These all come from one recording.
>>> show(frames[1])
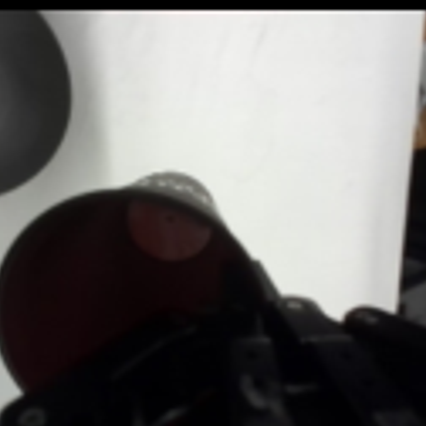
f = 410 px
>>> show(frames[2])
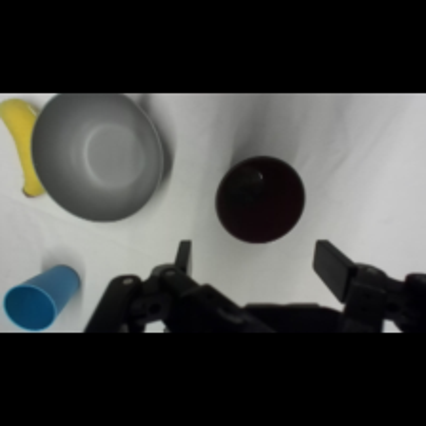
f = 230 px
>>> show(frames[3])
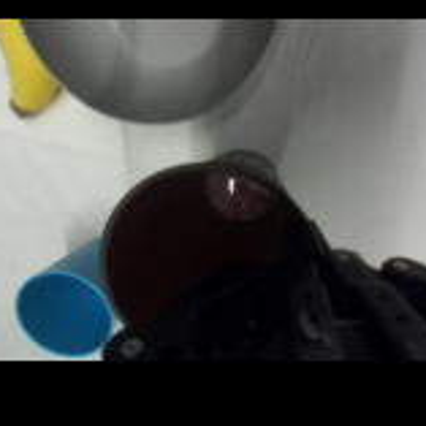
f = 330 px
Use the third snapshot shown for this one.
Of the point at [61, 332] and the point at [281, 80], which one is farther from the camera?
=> My answer is the point at [61, 332].
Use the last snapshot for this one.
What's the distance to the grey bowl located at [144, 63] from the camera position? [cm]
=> Roughly 26.7cm.
